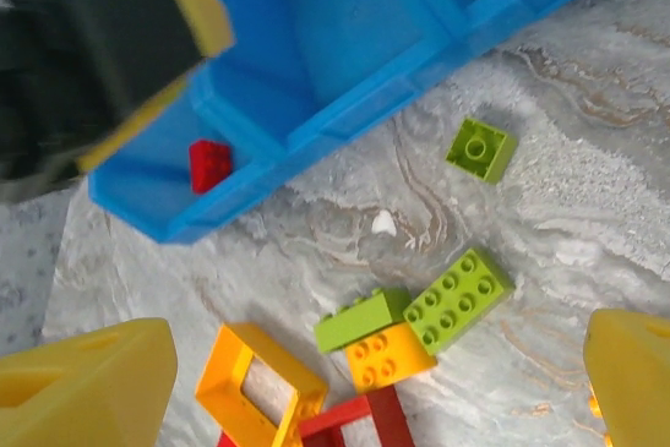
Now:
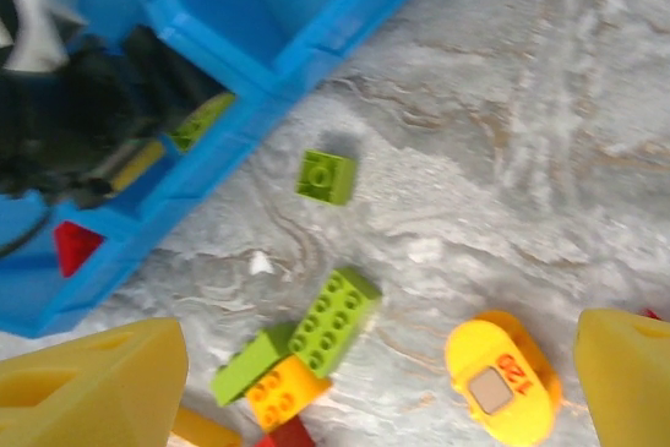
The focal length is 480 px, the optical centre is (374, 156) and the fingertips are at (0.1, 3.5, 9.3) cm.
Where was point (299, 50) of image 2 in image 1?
out of view
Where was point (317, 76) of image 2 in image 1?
[496, 42]
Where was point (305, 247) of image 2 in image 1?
[437, 218]
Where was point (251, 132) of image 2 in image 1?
[419, 81]
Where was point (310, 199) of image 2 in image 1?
[457, 169]
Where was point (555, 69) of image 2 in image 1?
out of view
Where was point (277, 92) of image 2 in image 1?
[464, 41]
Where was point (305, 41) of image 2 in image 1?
out of view
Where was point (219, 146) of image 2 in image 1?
[385, 88]
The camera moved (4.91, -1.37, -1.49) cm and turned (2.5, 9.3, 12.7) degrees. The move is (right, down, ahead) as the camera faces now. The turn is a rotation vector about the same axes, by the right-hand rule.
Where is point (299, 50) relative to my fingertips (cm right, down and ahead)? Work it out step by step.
Match in image 1: out of view, so can't triangulate
Estimated depth ≈ 29.2 cm
Right of the camera = (x - centre x) × depth / focal length = (299 - 374) × 29.2 / 480 = -4.6 cm
Down from the camera = (y - centre y) × depth / focal length = (50 - 156) × 29.2 / 480 = -6.4 cm
From the fingertips = (right, down, depth) - fingertips = (-4.6, -6.4, 29.2) - (0.1, 3.5, 9.3) = (-4.7, -9.9, 19.9) cm
Between the fingers? no
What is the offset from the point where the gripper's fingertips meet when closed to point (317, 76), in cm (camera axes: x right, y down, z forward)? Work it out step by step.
Match in image 1: (496, 42)
Lens distortion: small
With the camera's turn undone = (496, 42) rotated by (-2.5, -9.3, -12.7) degrees = (391, 51)
Disparity in x = 391 - 317 = 74 px
Pixels from centre = 391 - 374 = 17 px
Depth = (focal length × move right - pixels from centre × move ahead) / disparity = (480 × 4.91 - 17 × (-1.49)) / 74 = (2356.8 - (-25.33)) / 74 = 2382.13 / 74 = 32.2 cm
Right of the camera = (x - centre x) × depth / focal length = (317 - 374) × 32.2 / 480 = -3.8 cm
Down from the camera = (y - centre y) × depth / focal length = (76 - 156) × 32.2 / 480 = -5.4 cm
From the fingertips = (right, down, depth) - fingertips = (-3.8, -5.4, 32.2) - (0.1, 3.5, 9.3) = (-3.9, -8.9, 22.9) cm
Between the fingers? no
